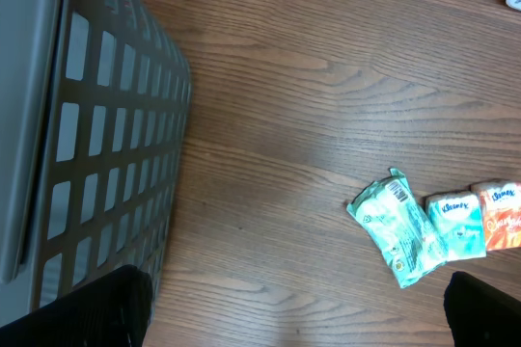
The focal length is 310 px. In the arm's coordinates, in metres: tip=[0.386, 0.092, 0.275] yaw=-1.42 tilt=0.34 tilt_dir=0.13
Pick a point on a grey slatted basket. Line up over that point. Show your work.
Grey slatted basket: pixel (93, 145)
Where the gripper would land: (293, 175)
Offset right in the image ≈ -0.100 m
Offset up in the image ≈ 0.040 m
Image right, in the arm's axes = (cos(yaw), sin(yaw)) = (cos(-1.42), sin(-1.42)) = (0.150, -0.989)
Image up, in the arm's axes = (-sin(yaw), cos(yaw)) = (0.989, 0.150)
Move = offset right * image right + offset up * image up = -0.100 * (0.150, -0.989) + 0.040 * (0.989, 0.150) = (0.025, 0.105) m
Target = tip + move = (0.386, 0.092) + (0.025, 0.105) = (0.411, 0.197) m
Length of the move = sqrt(0.025^2 + 0.105^2) = 0.108 m
Lined up before the move (within 0.02 m)? 0.108 >= 0.02, so no
